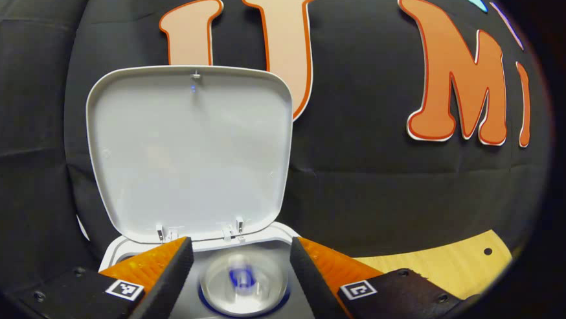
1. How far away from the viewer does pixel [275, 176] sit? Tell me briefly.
Pixel [275, 176] is at a depth of 22.2 cm.
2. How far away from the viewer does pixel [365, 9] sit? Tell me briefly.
Pixel [365, 9] is at a depth of 23.0 cm.
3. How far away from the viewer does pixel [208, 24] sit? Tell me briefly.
Pixel [208, 24] is at a depth of 27.5 cm.
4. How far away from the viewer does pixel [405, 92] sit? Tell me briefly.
Pixel [405, 92] is at a depth of 28.5 cm.
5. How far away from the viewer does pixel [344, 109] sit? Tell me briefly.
Pixel [344, 109] is at a depth of 32.4 cm.
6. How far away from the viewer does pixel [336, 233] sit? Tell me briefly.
Pixel [336, 233] is at a depth of 43.8 cm.
